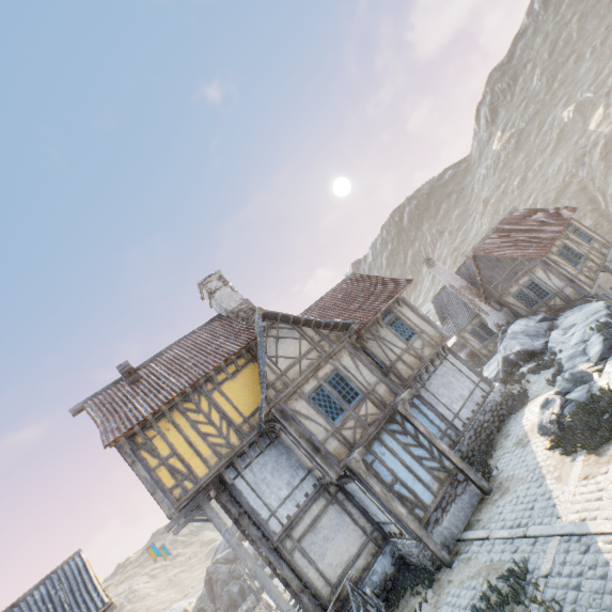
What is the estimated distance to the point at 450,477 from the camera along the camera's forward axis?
37.8ft

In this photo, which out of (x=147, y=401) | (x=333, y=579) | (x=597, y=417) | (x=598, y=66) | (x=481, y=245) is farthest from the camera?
(x=598, y=66)

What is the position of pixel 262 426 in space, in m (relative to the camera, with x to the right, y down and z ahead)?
(-1.59, 4.40, 12.46)

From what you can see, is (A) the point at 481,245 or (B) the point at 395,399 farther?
(A) the point at 481,245

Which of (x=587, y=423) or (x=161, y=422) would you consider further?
(x=161, y=422)

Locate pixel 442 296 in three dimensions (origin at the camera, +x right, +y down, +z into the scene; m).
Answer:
(10.98, -0.76, 27.11)

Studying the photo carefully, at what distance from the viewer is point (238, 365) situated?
14179 mm

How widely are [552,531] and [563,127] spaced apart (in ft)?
257

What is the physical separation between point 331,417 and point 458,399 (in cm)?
653

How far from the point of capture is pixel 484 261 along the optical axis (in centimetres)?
2059

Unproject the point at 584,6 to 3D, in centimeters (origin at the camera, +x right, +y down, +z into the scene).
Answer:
(6261, -6712, 7525)

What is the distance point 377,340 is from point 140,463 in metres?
10.1

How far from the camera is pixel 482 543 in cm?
941

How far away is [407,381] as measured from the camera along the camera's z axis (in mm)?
14228

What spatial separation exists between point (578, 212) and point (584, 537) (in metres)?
52.0

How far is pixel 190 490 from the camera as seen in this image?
11.3 meters

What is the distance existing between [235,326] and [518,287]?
656 inches

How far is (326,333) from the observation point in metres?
13.6

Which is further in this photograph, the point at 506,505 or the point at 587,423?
the point at 506,505

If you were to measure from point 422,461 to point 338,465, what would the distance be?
10.1ft

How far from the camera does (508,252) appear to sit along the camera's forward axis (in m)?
19.5

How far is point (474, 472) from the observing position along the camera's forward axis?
443 inches

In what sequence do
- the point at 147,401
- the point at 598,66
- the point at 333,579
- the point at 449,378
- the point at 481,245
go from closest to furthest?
the point at 333,579 < the point at 147,401 < the point at 449,378 < the point at 481,245 < the point at 598,66
